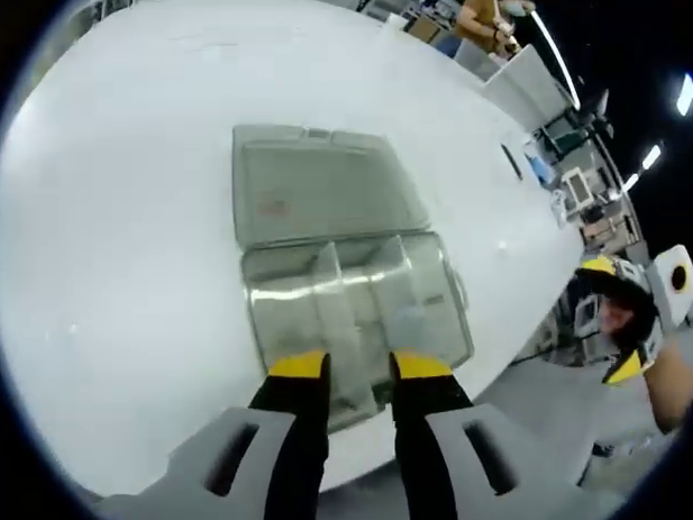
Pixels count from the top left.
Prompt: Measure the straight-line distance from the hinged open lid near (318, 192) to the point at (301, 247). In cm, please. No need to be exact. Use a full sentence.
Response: The straight-line distance between the hinged open lid near (318, 192) and the point at (301, 247) is 6cm.

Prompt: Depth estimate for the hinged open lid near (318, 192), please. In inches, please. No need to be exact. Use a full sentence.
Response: The camera is separated from the hinged open lid near (318, 192) by 7in.

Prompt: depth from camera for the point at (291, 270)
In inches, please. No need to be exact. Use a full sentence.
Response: Seen from the camera, the point at (291, 270) lies at a depth of 7in.

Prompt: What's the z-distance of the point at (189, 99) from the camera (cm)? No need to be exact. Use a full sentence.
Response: Looking through the camera, the point at (189, 99) is about 18cm away.

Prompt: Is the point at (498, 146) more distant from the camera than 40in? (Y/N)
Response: N

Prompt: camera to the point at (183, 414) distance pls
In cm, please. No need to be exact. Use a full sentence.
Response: The distance between the lens and the point at (183, 414) is 11cm.

